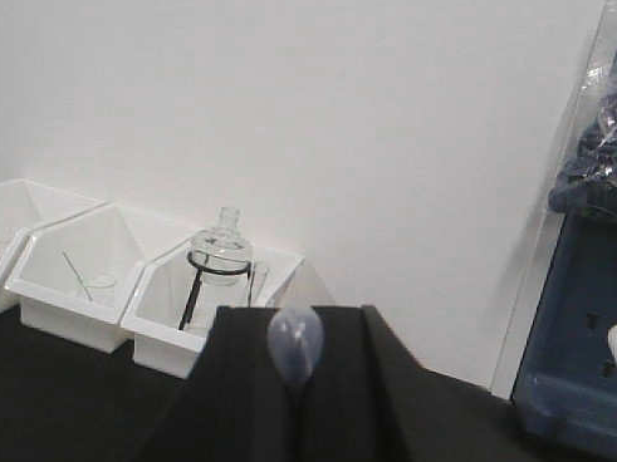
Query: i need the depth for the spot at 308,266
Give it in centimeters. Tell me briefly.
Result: In camera coordinates, the spot at 308,266 has a depth of 89.8cm.
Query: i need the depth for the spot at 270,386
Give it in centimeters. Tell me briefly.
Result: In camera coordinates, the spot at 270,386 has a depth of 9.3cm.
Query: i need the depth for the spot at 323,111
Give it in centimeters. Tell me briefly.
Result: In camera coordinates, the spot at 323,111 has a depth of 83.9cm.
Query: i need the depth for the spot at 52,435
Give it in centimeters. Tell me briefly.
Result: In camera coordinates, the spot at 52,435 has a depth of 60.8cm.
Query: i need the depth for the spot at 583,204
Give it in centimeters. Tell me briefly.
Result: In camera coordinates, the spot at 583,204 has a depth of 70.0cm.
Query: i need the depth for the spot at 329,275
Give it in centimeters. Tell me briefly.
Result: In camera coordinates, the spot at 329,275 has a depth of 89.3cm.
